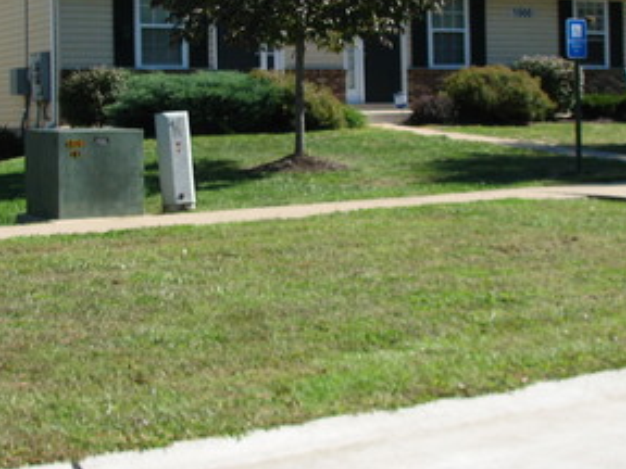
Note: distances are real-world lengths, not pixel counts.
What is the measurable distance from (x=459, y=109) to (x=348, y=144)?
5185 mm

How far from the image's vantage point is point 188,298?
801 cm

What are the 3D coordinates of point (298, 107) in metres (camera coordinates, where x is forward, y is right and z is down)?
(17.29, -0.21, -1.89)

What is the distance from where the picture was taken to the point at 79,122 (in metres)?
21.7

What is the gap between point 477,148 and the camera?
19772 mm

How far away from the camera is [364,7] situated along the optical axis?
53.0ft

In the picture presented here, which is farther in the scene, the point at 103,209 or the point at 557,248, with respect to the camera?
the point at 103,209

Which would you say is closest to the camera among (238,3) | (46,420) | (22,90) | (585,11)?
(46,420)

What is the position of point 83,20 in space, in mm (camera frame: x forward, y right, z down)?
(22704, -4511, -4202)

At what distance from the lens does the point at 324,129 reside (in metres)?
22.0

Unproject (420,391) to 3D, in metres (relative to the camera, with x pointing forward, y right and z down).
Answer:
(5.93, 0.54, 0.78)

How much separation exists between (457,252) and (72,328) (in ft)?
12.5

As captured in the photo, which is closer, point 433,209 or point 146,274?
point 146,274

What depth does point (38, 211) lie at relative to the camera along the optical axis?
12681mm

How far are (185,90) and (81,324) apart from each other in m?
13.8

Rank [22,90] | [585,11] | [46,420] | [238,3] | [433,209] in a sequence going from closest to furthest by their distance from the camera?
[46,420]
[433,209]
[238,3]
[22,90]
[585,11]

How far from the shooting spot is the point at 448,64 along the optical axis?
87.0 feet

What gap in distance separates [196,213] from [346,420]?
7.55 m

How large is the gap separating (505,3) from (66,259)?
64.6ft

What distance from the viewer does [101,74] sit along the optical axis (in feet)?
70.3

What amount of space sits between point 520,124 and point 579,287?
16033mm

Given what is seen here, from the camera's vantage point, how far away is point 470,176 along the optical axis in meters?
16.3

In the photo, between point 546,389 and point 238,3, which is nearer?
point 546,389
